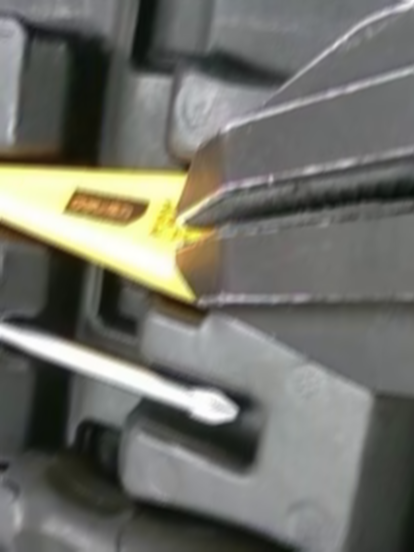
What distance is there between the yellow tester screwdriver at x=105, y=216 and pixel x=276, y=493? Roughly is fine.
4 cm
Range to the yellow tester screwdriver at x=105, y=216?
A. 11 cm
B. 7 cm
A. 11 cm
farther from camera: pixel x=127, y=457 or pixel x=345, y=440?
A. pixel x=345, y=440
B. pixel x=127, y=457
B. pixel x=127, y=457
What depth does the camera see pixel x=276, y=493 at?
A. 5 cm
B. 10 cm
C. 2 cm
B. 10 cm
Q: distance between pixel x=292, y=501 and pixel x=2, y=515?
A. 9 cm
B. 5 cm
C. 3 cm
B. 5 cm
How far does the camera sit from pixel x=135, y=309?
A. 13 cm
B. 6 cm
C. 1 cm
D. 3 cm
A. 13 cm
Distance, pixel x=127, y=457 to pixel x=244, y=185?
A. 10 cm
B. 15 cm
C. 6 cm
C. 6 cm
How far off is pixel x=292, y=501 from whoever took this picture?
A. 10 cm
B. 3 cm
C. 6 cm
A. 10 cm
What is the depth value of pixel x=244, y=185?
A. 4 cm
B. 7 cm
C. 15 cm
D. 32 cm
B. 7 cm
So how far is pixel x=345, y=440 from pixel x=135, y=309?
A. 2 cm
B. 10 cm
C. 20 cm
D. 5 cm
D. 5 cm
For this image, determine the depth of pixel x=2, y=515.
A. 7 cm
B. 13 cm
B. 13 cm
